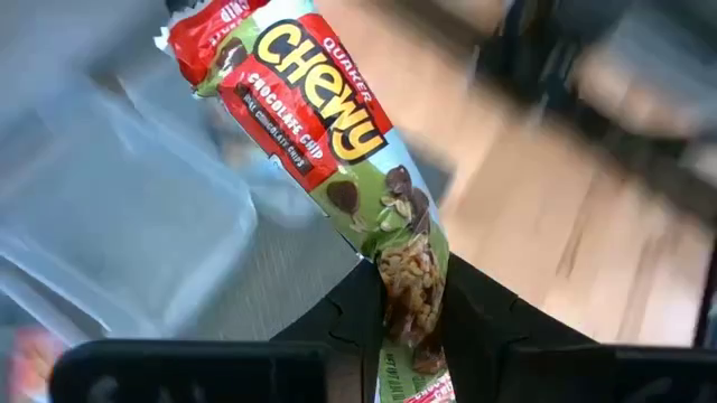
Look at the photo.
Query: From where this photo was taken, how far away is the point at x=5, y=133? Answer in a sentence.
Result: The camera is separated from the point at x=5, y=133 by 345 mm.
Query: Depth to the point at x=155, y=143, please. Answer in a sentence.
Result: The z-distance from the camera to the point at x=155, y=143 is 374 mm.
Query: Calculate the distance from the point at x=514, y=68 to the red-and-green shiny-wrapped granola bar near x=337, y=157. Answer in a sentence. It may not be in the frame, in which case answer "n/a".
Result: Between the point at x=514, y=68 and the red-and-green shiny-wrapped granola bar near x=337, y=157, the distance is 475 mm.
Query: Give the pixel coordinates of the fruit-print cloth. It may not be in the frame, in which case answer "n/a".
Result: n/a
